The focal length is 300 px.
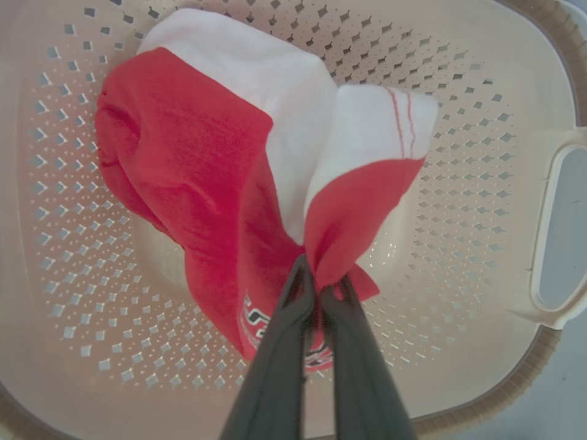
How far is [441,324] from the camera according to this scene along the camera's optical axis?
0.566 ft

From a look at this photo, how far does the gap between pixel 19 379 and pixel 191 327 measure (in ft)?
0.287

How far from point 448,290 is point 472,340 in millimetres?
33

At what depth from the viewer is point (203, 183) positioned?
14.9cm

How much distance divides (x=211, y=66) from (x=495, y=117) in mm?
152

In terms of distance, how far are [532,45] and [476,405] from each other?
0.171 m

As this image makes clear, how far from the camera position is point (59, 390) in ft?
0.474

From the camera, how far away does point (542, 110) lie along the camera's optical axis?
135mm

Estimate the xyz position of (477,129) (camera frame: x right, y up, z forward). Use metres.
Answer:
(0.107, 0.053, 0.167)

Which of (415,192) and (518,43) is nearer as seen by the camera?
(518,43)

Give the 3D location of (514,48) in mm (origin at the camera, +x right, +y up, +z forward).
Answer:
(106, 83, 136)

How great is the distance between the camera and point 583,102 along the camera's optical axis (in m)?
0.119

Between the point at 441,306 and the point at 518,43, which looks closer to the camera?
the point at 518,43

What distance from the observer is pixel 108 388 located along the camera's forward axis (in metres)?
0.155

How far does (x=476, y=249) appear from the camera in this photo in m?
0.168

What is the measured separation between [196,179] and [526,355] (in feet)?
0.593

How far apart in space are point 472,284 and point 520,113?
9.7cm

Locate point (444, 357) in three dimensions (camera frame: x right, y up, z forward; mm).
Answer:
(86, -79, 160)

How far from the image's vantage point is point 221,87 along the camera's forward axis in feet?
0.492

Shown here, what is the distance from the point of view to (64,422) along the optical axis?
5.20 inches

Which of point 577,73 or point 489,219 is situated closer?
point 577,73
